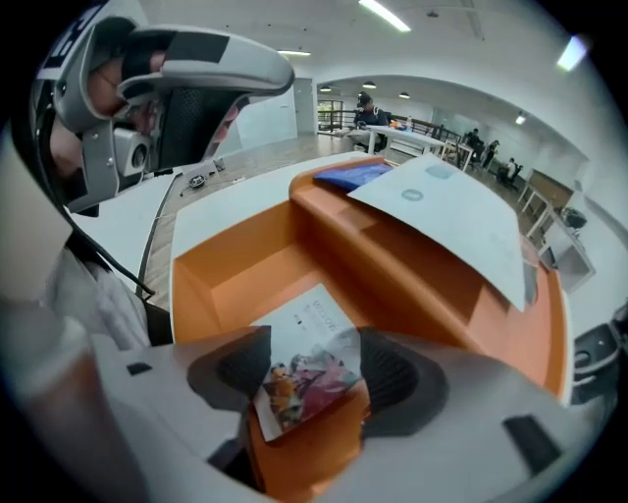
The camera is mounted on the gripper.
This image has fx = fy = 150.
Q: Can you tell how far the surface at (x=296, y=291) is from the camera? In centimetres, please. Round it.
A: 13 cm.
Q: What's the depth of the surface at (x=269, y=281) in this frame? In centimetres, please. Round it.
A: 13 cm.
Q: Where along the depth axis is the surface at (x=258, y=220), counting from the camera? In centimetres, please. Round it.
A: 12 cm.
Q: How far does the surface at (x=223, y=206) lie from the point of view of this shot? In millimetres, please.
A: 255 mm.
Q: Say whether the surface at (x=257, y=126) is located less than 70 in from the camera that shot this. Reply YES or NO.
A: NO.
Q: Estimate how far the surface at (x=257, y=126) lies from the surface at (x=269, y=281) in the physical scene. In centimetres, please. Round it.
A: 588 cm.
